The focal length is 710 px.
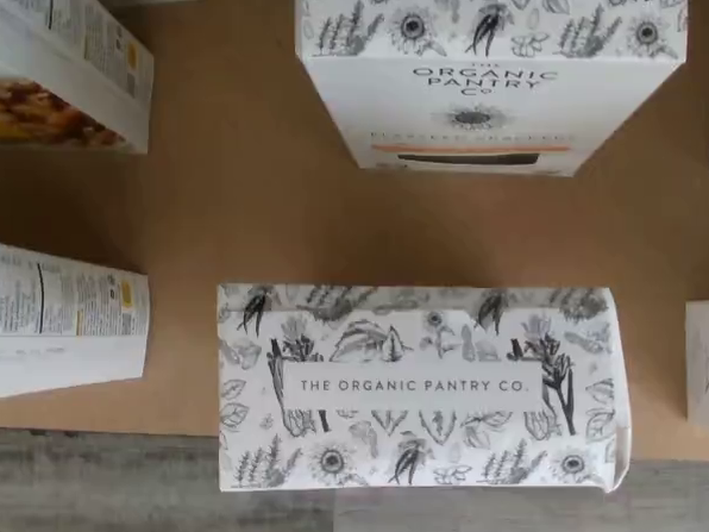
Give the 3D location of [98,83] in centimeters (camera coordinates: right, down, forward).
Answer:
(-12.3, -8.7, 35.2)

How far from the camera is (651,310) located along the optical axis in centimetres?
38.7

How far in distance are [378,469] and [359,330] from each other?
0.042 metres

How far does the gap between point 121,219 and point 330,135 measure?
130 millimetres

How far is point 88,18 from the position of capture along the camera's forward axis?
0.337 metres

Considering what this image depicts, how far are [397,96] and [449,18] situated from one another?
0.157ft

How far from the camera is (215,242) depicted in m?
0.413

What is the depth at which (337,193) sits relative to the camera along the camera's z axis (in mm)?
409

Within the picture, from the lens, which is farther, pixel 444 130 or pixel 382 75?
pixel 444 130

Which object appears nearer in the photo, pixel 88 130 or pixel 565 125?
pixel 565 125

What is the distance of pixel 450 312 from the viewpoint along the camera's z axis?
0.209 metres

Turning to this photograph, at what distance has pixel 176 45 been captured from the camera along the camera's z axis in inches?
16.83

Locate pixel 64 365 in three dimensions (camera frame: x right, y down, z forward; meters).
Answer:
(-0.125, 0.043, 0.314)

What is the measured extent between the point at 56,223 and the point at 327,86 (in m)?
0.235

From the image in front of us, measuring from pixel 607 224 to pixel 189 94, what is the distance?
0.816 feet

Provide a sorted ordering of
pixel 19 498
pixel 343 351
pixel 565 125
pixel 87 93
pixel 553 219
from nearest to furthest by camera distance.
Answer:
1. pixel 343 351
2. pixel 565 125
3. pixel 87 93
4. pixel 553 219
5. pixel 19 498

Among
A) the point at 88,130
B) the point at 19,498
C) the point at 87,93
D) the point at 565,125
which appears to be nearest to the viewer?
the point at 565,125

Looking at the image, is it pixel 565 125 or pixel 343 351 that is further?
pixel 565 125

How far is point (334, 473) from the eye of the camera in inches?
8.46

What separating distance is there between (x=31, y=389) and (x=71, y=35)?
154 mm

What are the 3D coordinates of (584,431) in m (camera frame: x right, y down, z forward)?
(0.066, 0.047, 0.204)

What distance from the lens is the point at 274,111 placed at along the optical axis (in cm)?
41.8

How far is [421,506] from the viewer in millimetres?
460
